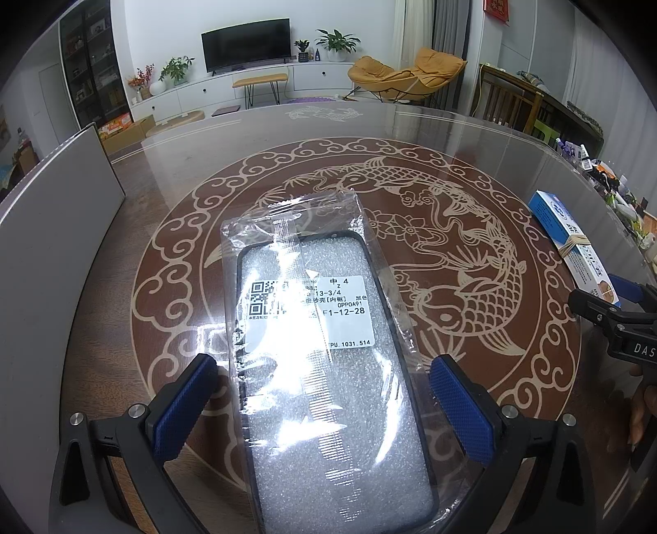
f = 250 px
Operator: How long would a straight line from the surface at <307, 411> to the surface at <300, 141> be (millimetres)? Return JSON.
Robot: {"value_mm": 265}
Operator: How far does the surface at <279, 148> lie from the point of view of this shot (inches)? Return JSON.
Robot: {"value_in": 9.5}
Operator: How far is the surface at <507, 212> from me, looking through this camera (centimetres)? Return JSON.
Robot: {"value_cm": 18.8}
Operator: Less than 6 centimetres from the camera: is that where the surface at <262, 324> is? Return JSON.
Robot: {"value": false}
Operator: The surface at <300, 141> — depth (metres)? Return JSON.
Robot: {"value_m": 0.251}
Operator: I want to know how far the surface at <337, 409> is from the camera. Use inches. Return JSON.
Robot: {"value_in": 3.8}
